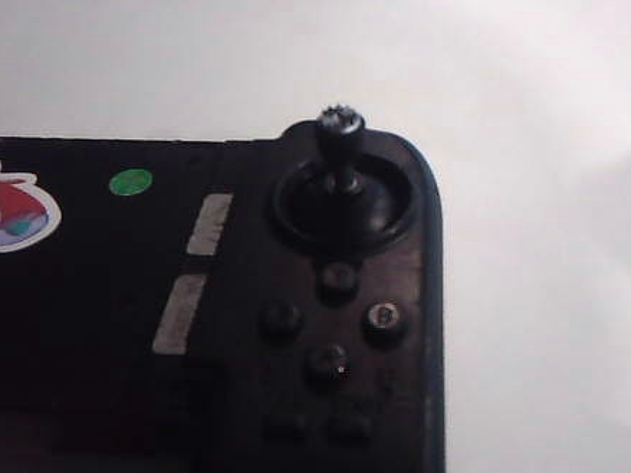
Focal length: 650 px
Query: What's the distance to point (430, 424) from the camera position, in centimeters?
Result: Roughly 9.5 centimeters.
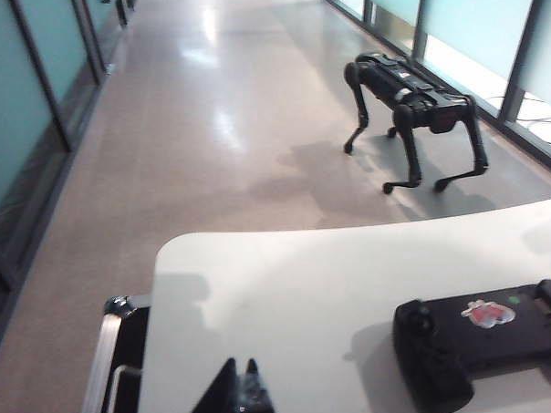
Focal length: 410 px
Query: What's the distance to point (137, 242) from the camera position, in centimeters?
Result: Roughly 161.8 centimeters.
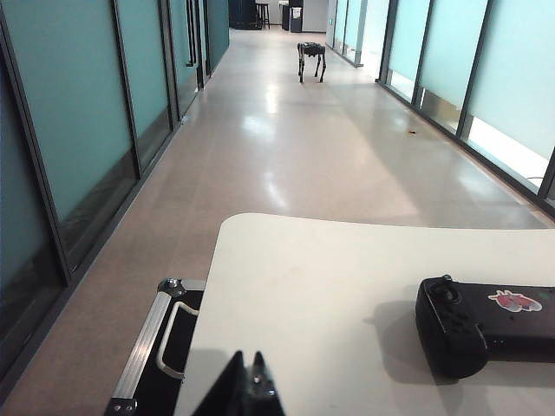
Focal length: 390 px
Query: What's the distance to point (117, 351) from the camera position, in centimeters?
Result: Roughly 123.4 centimeters.
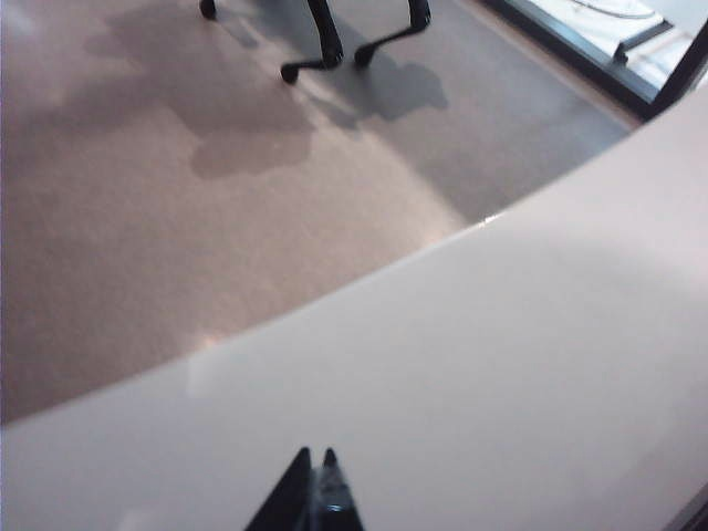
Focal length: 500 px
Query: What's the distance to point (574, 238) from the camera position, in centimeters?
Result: Roughly 28.6 centimeters.
